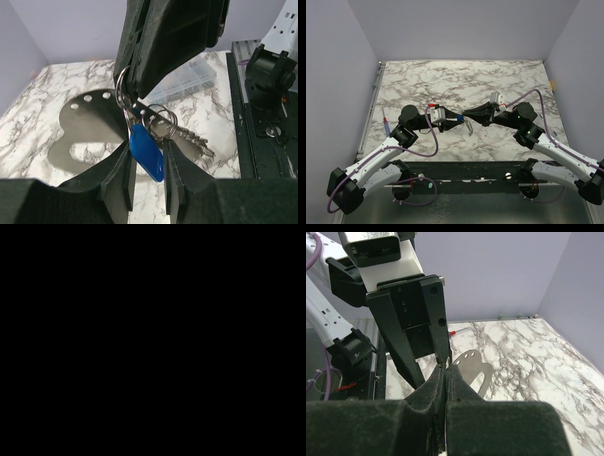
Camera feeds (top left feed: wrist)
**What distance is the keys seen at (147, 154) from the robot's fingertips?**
My estimate: 22 mm.

